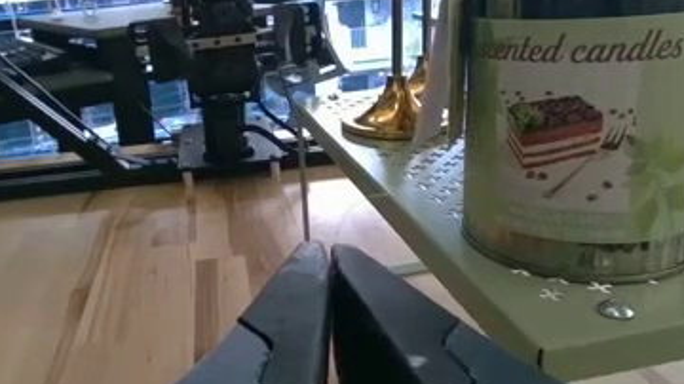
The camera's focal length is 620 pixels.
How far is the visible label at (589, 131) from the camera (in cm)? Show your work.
Physical size ≈ 6.5 cm
Edge pixels: (589, 19), (589, 242)
Apparent size = 242 - 19 = 223 px
Depth = focal length · physical size / apparent size = 620 · 6.5 / 223 = 18.1 cm
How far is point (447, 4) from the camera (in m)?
0.202
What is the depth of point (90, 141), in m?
0.747
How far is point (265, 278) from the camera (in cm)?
51.9
